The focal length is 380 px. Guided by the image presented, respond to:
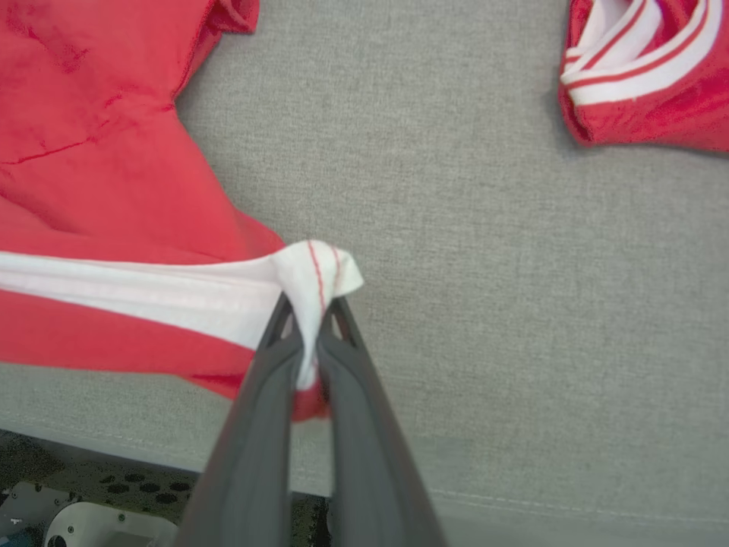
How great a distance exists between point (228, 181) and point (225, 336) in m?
0.09

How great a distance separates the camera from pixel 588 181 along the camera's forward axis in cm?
20.4

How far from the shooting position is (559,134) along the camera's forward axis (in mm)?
206

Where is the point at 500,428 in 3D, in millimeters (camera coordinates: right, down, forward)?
(65, 74, 187)

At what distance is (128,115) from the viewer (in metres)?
0.18

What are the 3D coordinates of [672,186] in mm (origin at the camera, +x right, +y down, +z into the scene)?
(159, -45, 207)

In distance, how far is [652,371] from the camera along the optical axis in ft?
0.64

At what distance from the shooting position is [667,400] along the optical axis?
0.636 ft

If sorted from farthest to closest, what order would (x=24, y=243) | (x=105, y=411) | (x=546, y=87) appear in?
1. (x=546, y=87)
2. (x=105, y=411)
3. (x=24, y=243)

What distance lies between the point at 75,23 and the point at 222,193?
128 millimetres

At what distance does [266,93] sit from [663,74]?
0.20m

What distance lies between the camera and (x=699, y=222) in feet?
0.68

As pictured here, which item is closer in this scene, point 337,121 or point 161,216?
point 161,216

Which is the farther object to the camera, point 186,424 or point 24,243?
point 186,424

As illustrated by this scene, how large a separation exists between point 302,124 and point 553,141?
0.434 feet

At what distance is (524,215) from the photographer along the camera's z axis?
199 millimetres

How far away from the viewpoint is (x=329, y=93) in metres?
0.20

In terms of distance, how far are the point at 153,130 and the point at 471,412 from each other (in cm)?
21.4

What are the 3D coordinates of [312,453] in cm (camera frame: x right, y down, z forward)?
(-2.4, 8.3, 16.9)

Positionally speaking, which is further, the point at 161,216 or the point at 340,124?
the point at 340,124

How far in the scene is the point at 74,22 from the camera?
17.4cm

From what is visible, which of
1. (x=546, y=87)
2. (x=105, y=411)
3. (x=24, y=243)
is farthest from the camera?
(x=546, y=87)

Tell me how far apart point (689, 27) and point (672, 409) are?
0.18 m
